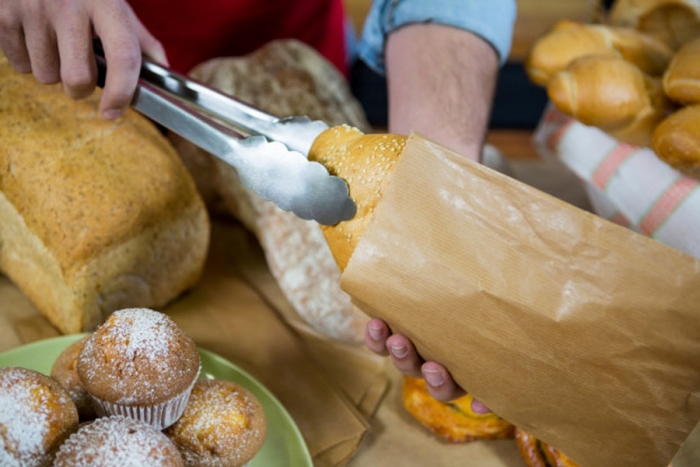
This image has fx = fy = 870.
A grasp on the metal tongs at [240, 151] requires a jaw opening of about 1.7 inches.
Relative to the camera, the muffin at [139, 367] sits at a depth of 21.5 inches.
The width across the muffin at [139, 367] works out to 2.8 inches.
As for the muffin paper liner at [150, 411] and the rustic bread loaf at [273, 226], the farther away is the rustic bread loaf.
